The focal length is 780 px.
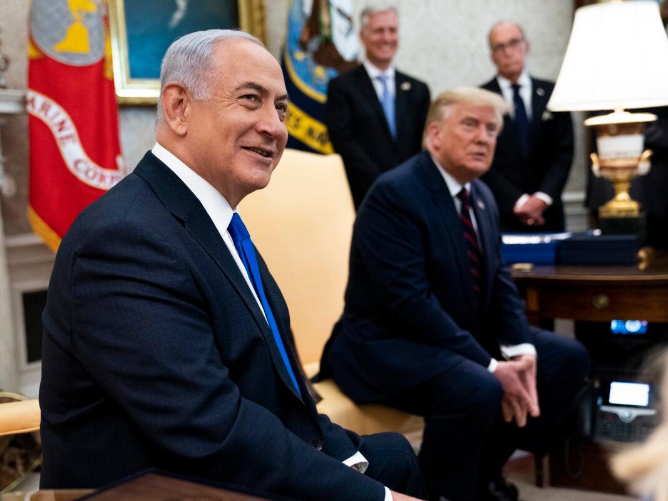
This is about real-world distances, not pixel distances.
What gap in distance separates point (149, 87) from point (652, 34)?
2413 mm

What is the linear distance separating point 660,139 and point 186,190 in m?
3.12

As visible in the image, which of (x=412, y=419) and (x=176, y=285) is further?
(x=412, y=419)

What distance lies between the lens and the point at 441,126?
8.90 feet

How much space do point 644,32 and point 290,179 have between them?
1.43 meters

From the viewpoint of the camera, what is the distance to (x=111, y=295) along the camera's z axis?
1202 millimetres

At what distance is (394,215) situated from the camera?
255cm

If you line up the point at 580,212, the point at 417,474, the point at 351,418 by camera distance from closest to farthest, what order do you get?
1. the point at 417,474
2. the point at 351,418
3. the point at 580,212

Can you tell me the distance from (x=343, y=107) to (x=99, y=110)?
3.73 feet

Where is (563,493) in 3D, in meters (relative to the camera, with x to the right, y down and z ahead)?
(0.86, 0.91, 2.91)

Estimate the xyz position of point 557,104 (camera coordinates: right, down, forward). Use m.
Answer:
(0.85, -0.56, 2.96)

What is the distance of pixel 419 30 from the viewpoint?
513 centimetres

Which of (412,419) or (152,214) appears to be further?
(412,419)

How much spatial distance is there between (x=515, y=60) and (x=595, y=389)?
1.85 metres

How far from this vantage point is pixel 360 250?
2.59 m

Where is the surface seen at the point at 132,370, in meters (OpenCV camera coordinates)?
(-0.30, 0.18, 1.18)

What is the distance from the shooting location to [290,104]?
4.10 m

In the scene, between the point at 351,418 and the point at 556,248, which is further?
the point at 556,248

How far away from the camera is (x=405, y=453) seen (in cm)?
173

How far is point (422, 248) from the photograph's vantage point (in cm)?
255

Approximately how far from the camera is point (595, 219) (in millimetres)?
5241

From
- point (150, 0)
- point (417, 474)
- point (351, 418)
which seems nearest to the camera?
point (417, 474)

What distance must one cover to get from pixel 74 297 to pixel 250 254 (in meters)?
0.41
